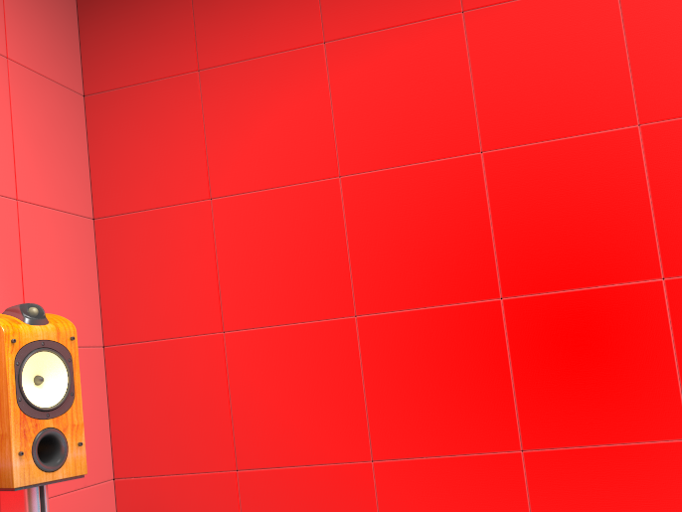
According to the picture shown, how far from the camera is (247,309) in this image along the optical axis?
3.19 meters

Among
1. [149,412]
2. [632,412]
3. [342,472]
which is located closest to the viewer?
[632,412]

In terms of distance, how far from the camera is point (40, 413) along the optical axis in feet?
6.43

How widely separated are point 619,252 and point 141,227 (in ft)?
5.62

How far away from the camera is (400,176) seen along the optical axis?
3.09 metres

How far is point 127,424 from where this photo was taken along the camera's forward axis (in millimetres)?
3272

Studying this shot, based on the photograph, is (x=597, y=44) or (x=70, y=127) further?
(x=70, y=127)

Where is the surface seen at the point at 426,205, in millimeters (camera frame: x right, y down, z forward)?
(294, -174, 3061)

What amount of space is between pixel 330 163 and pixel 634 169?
1.01m

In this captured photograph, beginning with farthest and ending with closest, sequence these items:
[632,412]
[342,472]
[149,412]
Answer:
1. [149,412]
2. [342,472]
3. [632,412]

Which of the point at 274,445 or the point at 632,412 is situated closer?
the point at 632,412

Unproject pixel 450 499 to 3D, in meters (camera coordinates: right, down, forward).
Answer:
(0.36, 0.81, 2.95)

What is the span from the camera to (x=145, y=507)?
322 cm

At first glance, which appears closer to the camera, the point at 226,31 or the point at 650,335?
the point at 650,335

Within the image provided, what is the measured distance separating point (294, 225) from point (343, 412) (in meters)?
0.69

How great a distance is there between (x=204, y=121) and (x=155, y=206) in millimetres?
371

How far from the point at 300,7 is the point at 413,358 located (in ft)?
4.40

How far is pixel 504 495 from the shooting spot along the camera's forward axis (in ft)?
9.54

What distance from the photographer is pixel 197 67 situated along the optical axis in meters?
3.33

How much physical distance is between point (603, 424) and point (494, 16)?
140cm

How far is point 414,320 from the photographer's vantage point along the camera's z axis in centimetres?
304

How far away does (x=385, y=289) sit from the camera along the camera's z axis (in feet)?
10.1

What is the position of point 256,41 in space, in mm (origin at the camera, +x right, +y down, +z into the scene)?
(-314, -801, 3280)
